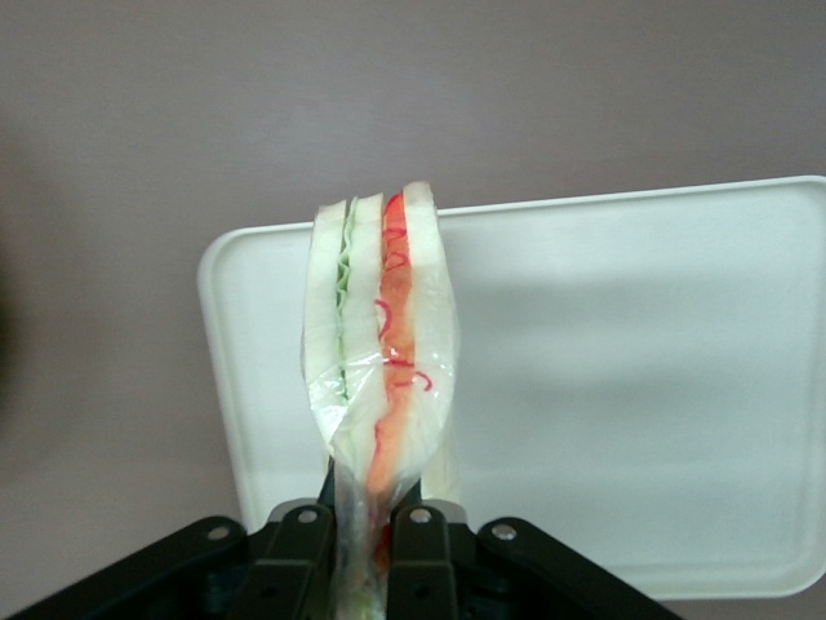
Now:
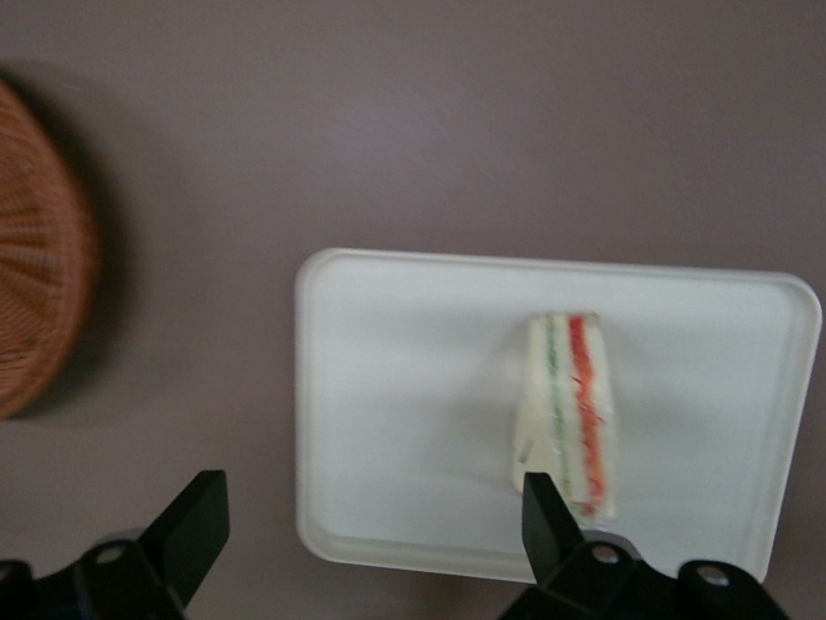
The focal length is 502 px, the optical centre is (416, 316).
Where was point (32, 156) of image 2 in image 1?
out of view
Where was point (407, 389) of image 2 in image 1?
hidden
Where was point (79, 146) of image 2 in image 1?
out of view
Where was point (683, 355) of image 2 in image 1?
[696, 304]
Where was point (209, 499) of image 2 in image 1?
on the gripper
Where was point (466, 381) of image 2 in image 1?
hidden
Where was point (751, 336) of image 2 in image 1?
[778, 268]
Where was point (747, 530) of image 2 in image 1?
[803, 506]
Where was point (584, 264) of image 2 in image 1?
[557, 208]
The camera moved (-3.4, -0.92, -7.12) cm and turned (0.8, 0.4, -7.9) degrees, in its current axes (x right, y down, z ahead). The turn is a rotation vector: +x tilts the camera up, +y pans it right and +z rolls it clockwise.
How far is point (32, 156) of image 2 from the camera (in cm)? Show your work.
Match in image 1: out of view, so can't triangulate
Depth by eye: about 33.7 cm
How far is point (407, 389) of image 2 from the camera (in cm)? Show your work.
Match in image 1: hidden, so can't triangulate
Depth by eye: about 39.2 cm
